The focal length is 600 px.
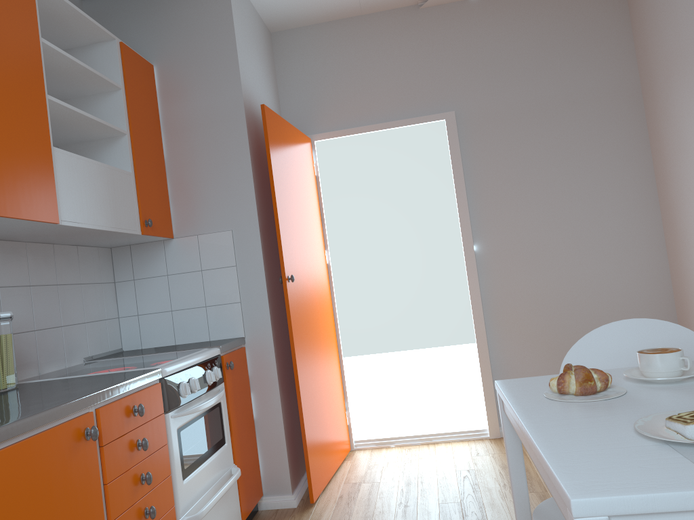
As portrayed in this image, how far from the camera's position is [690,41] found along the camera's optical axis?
2972 millimetres

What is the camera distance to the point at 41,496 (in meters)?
1.39

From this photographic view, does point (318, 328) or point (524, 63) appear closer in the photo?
point (318, 328)

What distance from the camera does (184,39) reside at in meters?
3.15

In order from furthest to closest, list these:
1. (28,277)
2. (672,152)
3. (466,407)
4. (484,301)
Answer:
1. (466,407)
2. (484,301)
3. (672,152)
4. (28,277)

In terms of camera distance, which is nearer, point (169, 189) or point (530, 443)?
point (530, 443)

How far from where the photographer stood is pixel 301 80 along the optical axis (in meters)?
3.99

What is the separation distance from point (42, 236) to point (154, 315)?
85 centimetres

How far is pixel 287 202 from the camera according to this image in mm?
3217

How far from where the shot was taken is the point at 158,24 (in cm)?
317

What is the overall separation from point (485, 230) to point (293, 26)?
184 centimetres

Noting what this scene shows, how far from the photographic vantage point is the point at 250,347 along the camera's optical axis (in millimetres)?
3046

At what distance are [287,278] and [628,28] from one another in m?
2.62

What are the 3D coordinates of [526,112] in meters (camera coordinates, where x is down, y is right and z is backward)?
(-0.88, 1.24, -3.75)

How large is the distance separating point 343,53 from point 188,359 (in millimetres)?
2446

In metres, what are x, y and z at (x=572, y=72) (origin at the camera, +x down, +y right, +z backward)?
(-1.12, 1.51, -3.72)

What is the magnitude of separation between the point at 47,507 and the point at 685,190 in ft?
10.8

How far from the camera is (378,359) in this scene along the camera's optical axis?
15.8m

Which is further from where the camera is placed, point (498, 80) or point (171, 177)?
point (498, 80)

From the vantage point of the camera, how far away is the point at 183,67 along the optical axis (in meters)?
3.15

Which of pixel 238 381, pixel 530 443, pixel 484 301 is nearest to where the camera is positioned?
pixel 530 443

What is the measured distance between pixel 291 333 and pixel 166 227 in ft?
2.72

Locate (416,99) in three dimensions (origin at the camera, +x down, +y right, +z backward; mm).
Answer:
(-992, 562, -3862)
